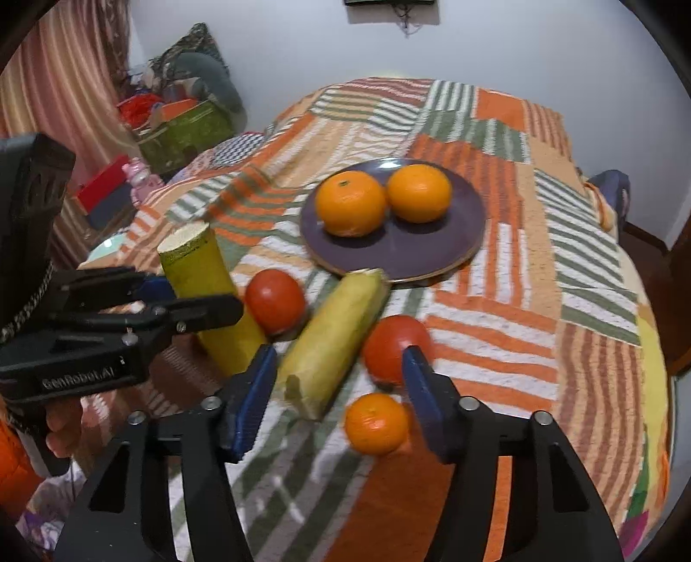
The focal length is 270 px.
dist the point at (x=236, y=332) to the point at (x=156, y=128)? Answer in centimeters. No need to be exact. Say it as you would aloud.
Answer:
one hundred fifty-two centimetres
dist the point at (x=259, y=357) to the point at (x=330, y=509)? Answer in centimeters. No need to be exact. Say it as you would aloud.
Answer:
nine centimetres
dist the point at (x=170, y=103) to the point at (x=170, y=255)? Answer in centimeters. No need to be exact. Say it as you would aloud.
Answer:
one hundred fifty centimetres
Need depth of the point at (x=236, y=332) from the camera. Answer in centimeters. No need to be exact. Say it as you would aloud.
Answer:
fifteen centimetres
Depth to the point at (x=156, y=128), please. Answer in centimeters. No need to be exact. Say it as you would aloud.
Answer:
one hundred centimetres
